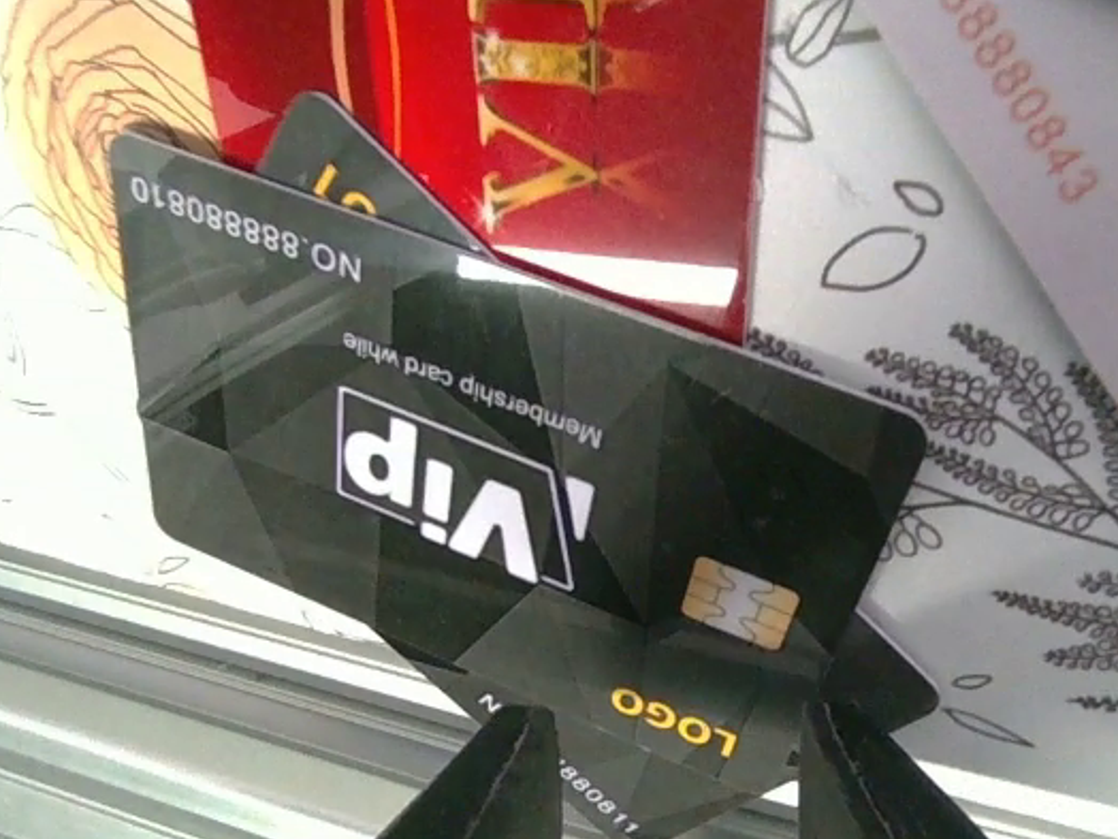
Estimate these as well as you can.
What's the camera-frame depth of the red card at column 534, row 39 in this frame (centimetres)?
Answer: 7.4 centimetres
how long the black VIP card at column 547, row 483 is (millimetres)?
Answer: 87 millimetres
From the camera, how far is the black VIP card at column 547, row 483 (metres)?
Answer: 0.094 metres
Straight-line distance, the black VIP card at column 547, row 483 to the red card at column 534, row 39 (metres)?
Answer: 0.042 metres
